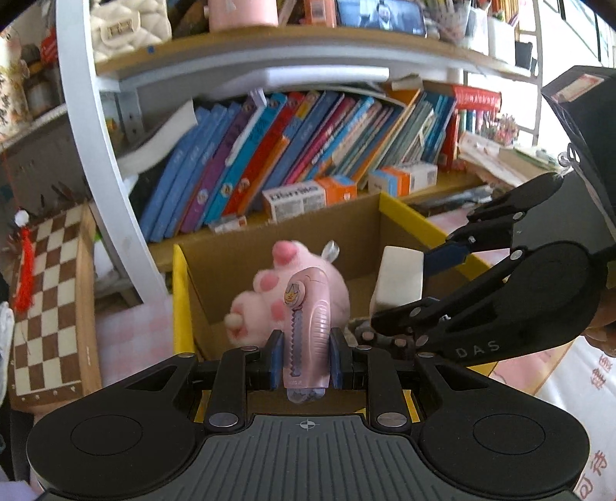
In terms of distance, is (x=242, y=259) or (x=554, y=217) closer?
(x=554, y=217)

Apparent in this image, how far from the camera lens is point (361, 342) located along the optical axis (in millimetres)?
243

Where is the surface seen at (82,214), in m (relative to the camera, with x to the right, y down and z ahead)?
(-0.317, -0.072, 0.304)

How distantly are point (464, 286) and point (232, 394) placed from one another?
114 millimetres

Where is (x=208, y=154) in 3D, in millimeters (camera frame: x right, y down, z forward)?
(-150, -166, 387)

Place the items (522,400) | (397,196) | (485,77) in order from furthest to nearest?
(485,77), (397,196), (522,400)

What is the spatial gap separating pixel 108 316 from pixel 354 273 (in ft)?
1.19

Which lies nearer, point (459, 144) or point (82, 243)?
point (82, 243)

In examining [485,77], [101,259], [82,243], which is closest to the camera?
[82,243]

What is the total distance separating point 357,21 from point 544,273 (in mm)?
416

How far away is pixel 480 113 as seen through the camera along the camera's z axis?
21.93 inches

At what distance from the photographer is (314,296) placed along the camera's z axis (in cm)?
14.4

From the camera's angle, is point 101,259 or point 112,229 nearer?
point 112,229

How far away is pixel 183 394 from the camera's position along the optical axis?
0.07m

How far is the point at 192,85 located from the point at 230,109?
19.4 centimetres

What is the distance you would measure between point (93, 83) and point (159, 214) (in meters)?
0.23

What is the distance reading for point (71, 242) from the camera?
280mm

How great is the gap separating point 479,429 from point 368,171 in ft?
1.65

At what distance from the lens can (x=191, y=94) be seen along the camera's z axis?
0.47 m

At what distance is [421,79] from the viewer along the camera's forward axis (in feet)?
1.71

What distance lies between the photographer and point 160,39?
0.725 feet

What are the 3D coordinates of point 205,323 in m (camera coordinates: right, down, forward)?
(-0.112, 0.061, 0.291)

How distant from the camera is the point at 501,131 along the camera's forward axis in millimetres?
545
